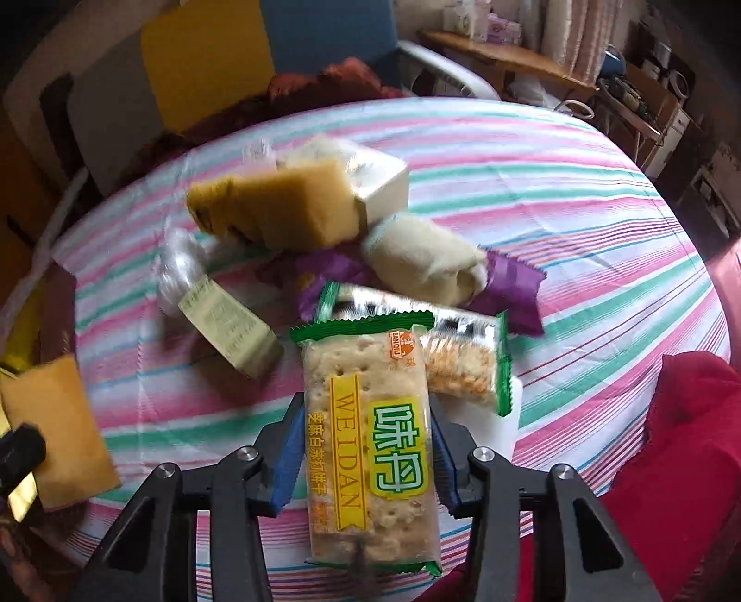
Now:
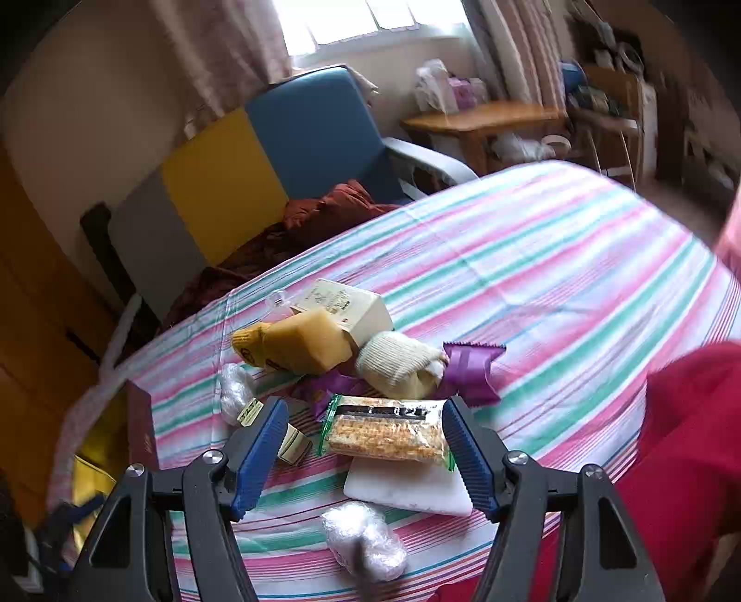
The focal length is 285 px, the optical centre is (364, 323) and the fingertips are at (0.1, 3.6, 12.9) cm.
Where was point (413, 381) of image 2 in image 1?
[453, 282]
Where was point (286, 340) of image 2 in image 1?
[271, 196]
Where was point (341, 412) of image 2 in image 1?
[342, 309]
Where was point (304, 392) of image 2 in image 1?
[282, 275]
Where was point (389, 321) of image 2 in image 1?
[407, 204]
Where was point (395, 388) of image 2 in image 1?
[424, 287]
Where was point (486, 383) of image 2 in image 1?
[535, 308]
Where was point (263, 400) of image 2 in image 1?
[220, 282]
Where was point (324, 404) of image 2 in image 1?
[313, 295]
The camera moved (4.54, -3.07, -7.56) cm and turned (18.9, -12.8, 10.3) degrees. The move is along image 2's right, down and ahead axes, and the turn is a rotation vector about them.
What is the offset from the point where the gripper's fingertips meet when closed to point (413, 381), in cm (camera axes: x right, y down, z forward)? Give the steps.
Same point in image 1: (453, 282)
Lens distortion: small
Without the rotation = (453, 282) rotated by (-18.9, 12.8, -10.3) degrees = (528, 354)
Shift in x = 528 − 413 = 115 px
Pixels from centre = 528 − 364 = 164 px
Depth = (focal length × move right − pixels from centre × move ahead) ÷ shift = (285 × 4.54 − 164 × (-7.56)) ÷ 115 = (1293.9 − (-1239.84)) ÷ 115 = 2533.74 ÷ 115 = 22.0 cm
Right of the camera ≈ 3.9 cm
Down from the camera ≈ 4.6 cm
Offset = (right, down, depth) − fingertips = (3.9, 4.6, 22.0) − (0.1, 3.6, 12.9) = (3.8, 1.0, 9.1) cm
If I closed now, would that point be between the fingertips? no
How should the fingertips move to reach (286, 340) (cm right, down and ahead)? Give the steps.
Same point in image 1: (271, 196)
Lens distortion: too large to triangulate
Depth by eye ≈ 25.9 cm
Right of the camera = (x − centre x) × depth ÷ focal length = (286 − 364) × 25.9 ÷ 285 = -7.1 cm
Down from the camera = (y − centre y) × depth ÷ focal length = (340 − 323) × 25.9 ÷ 285 = 1.5 cm
Offset = (right, down, depth) − fingertips = (-7.1, 1.5, 25.9) − (0.1, 3.6, 12.9) = (-7.2, -2.1, 13.0) cm
If I closed now, would that point be between the fingertips? no
